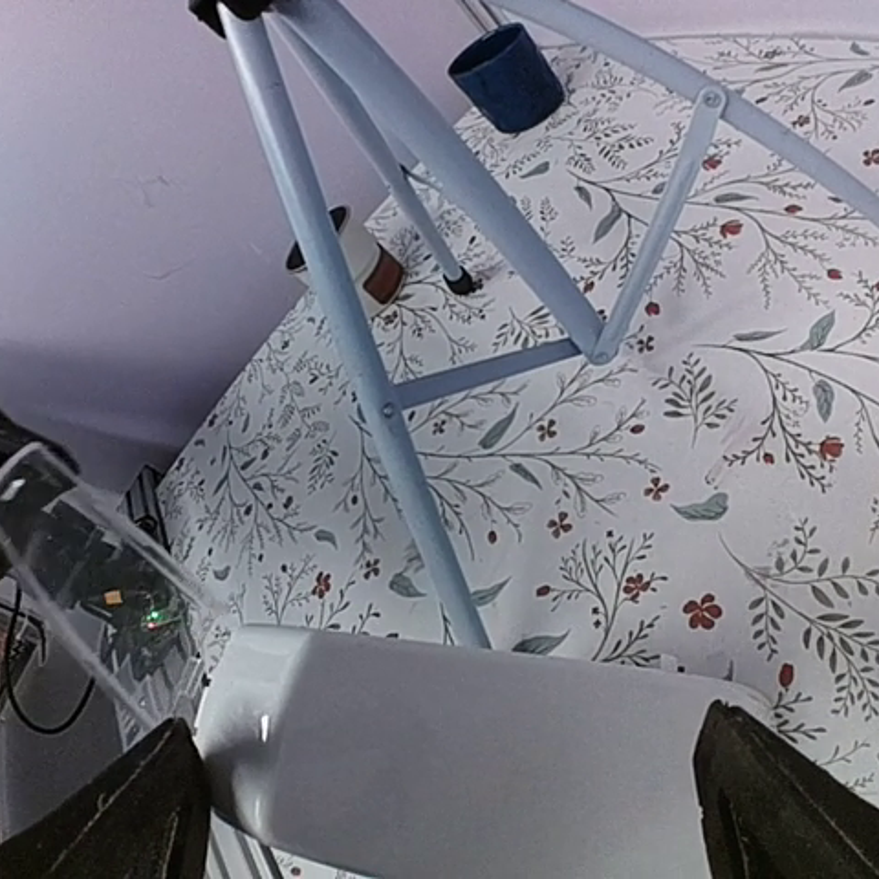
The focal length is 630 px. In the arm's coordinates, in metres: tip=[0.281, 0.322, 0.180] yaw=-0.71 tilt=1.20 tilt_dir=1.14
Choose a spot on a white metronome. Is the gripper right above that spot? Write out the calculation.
White metronome: at (464, 742)
Going straight down, the gripper lands at: (489, 761)
Offset right in the picture ~ -0.003 m
Offset up in the picture ~ 0.004 m
Picture right, in the arm's axes = (cos(yaw), sin(yaw)) = (cos(-0.71), sin(-0.71)) = (0.758, -0.652)
Picture up, in the arm's axes = (-sin(yaw), cos(yaw)) = (0.652, 0.758)
Move = offset right * picture right + offset up * picture up = -0.003 * (0.758, -0.652) + 0.004 * (0.652, 0.758) = (0.000, 0.005) m
New position = tip + move = (0.281, 0.322) + (0.000, 0.005) = (0.281, 0.327) m
Length of the move = sqrt(0.000**2 + 0.005**2) = 0.005 m
Lined up (within 0.02 m)? 0.005 < 0.02, so yes
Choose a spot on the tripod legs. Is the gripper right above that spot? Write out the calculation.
Tripod legs: at (409, 396)
Going straight down, the gripper lands at: (489, 761)
Offset right in the picture ~ -0.055 m
Offset up in the picture ~ 0.147 m
Picture right, in the arm's axes = (cos(yaw), sin(yaw)) = (cos(-0.71), sin(-0.71)) = (0.758, -0.652)
Picture up, in the arm's axes = (-sin(yaw), cos(yaw)) = (0.652, 0.758)
Move = offset right * picture right + offset up * picture up = -0.055 * (0.758, -0.652) + 0.147 * (0.652, 0.758) = (0.054, 0.147) m
New position = tip + move = (0.281, 0.322) + (0.054, 0.147) = (0.335, 0.469) m
Length of the move = sqrt(0.054**2 + 0.147**2) = 0.157 m
Lined up (within 0.02 m)? 0.157 >= 0.02, so no
